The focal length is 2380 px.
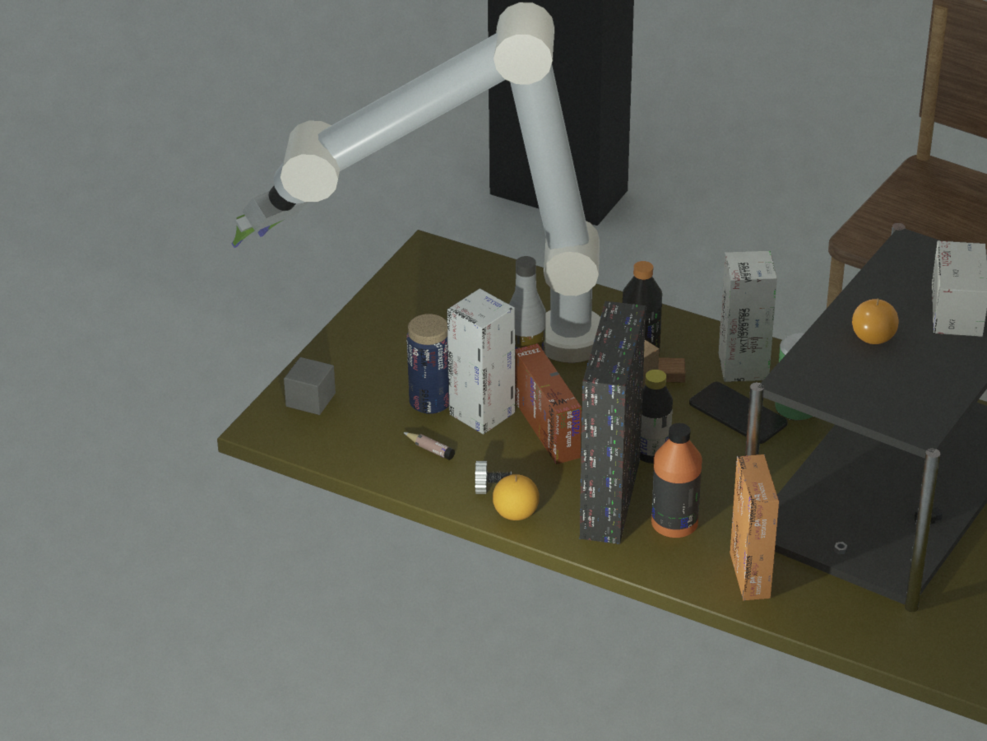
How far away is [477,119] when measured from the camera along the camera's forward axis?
5975 millimetres

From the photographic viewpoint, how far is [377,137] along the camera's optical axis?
3421mm

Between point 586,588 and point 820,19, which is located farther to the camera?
point 820,19

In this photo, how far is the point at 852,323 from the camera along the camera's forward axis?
327.2 centimetres

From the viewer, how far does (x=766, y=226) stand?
220.49 inches

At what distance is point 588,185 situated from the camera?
5544 mm

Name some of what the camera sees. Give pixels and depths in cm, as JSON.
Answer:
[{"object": "box", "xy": [481, 361], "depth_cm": 347.9}, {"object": "marker", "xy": [432, 445], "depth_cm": 352.2}]

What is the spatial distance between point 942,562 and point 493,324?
726 mm

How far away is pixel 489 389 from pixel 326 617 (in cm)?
119.0

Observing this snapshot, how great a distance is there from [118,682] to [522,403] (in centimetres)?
125.9

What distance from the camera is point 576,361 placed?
12.115ft

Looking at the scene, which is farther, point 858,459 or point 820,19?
point 820,19

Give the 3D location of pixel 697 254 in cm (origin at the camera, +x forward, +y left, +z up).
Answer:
(551.1, -47.4, 26.8)

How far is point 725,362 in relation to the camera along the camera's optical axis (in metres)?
3.64

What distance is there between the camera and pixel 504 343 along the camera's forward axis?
350.2 centimetres

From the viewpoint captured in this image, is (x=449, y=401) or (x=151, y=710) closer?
(x=449, y=401)

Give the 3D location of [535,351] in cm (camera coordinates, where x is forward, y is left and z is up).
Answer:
(356.2, -6.3, 2.9)

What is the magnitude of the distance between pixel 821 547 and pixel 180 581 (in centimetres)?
171.0
